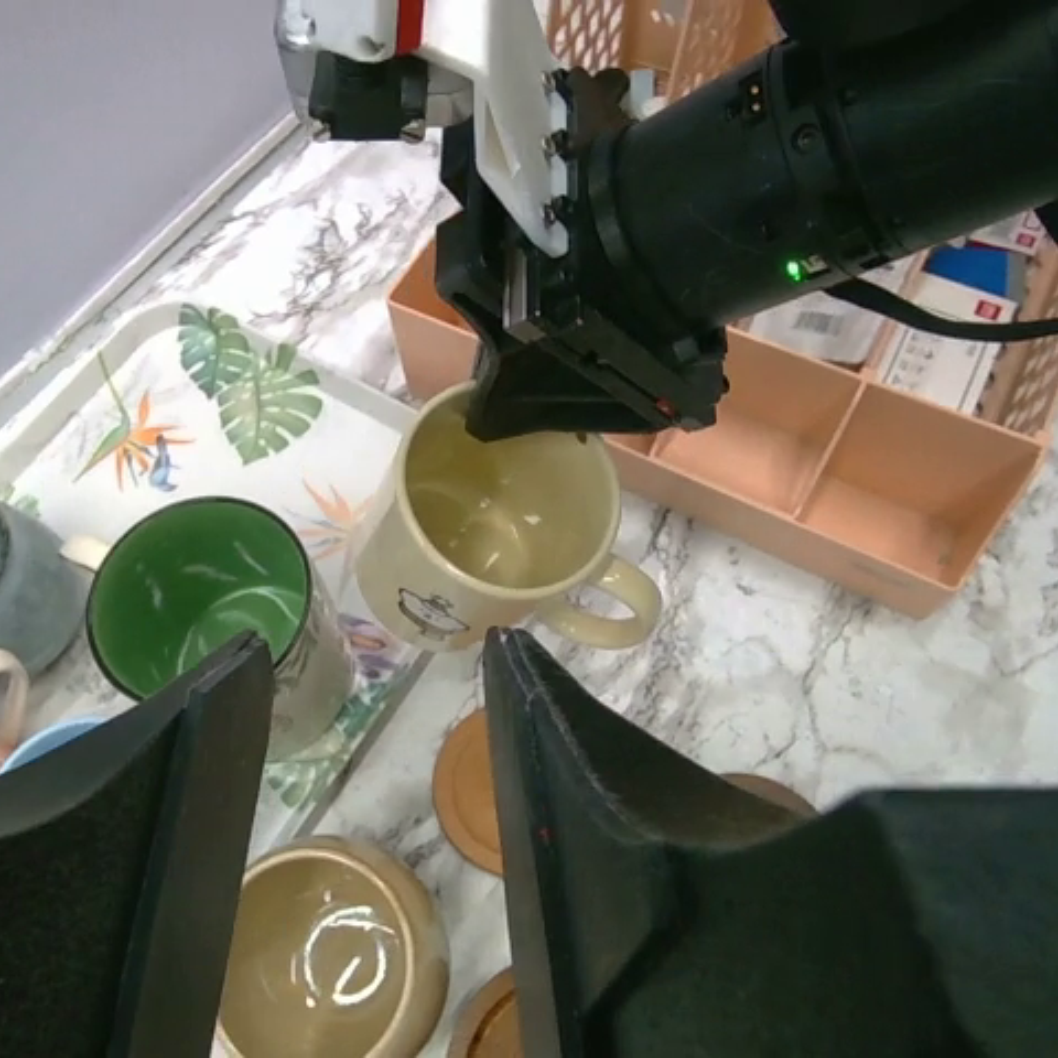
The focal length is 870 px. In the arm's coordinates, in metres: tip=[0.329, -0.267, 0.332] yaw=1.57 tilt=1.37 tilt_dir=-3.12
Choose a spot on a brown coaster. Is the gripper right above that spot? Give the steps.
Brown coaster: pixel (466, 810)
Where the gripper would land: (482, 875)
Error right in the picture ≈ -0.007 m
Error up in the picture ≈ 0.031 m
Picture right, in the arm's axes = (cos(yaw), sin(yaw)) = (cos(1.57), sin(1.57)) = (0.001, 1.000)
Picture up, in the arm's axes = (-sin(yaw), cos(yaw)) = (-1.000, 0.001)
Move = error right × picture right + error up × picture up = -0.007 × (0.001, 1.000) + 0.031 × (-1.000, 0.001) = (-0.031, -0.007) m
Target = tip + move = (0.329, -0.267) + (-0.031, -0.007) = (0.298, -0.274) m
Length of the move = √((-0.031)² + (-0.007)²) = 0.032 m
Lined up (within 0.02 m)? 0.032 ≥ 0.02, so no
